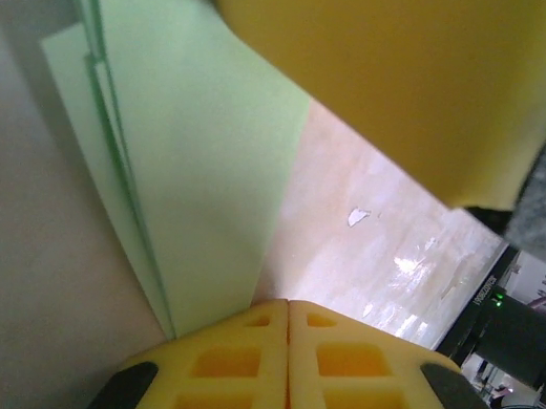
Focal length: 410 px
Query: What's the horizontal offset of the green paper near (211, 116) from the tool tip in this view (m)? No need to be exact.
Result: Left 0.01 m.
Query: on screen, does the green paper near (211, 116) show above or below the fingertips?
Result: Above.
